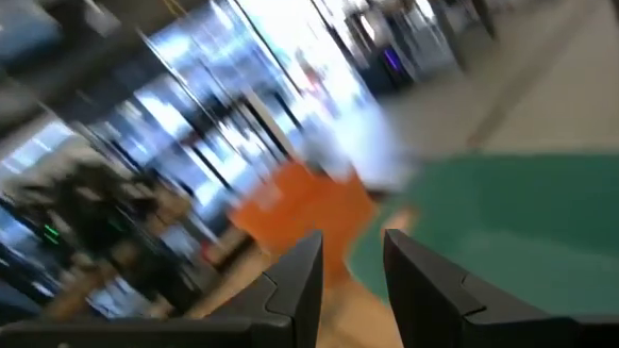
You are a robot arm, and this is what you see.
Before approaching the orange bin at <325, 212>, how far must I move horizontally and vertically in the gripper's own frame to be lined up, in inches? To line the gripper up with the orange bin at <325, 212> in its own frame, it should move 0.5in left and 5.8in down.
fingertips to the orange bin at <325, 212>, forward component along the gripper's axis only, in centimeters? The remaining forward travel before the fingers are even with the orange bin at <325, 212> is 34.9cm.
